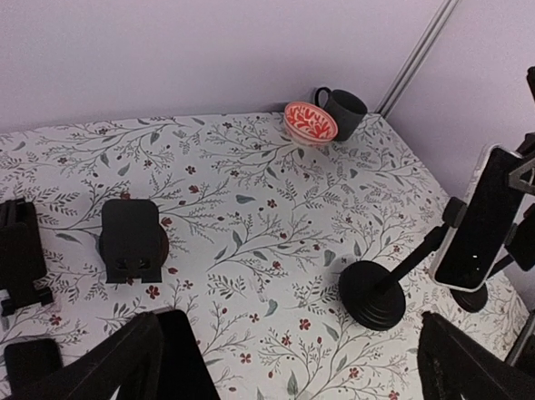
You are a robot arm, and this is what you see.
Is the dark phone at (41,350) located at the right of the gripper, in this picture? No
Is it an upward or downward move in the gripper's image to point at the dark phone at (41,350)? Shift down.
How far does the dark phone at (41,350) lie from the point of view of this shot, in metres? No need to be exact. Estimated at 0.22m.
